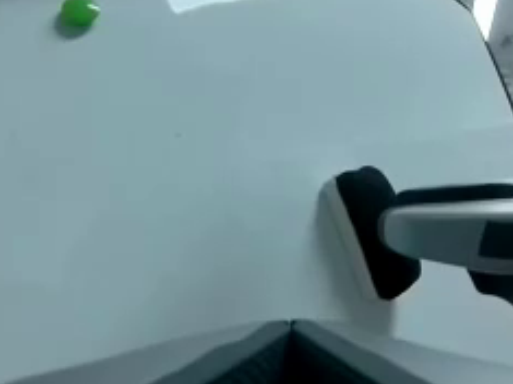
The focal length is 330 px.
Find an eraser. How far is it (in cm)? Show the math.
Pixel: (361, 230)
Opposite edges: (347, 170), (403, 293)
Apparent size = sqrt((403 - 347)**2 + (293 - 170)**2) = 135 px
Actual size ~ 11.0 cm
Distance from the camera = focal length * actual size / apparent size = 330 * 11.0 / 135 = 26.9 cm
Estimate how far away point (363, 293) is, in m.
0.261
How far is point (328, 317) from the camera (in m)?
0.237
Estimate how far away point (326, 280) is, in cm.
24.9
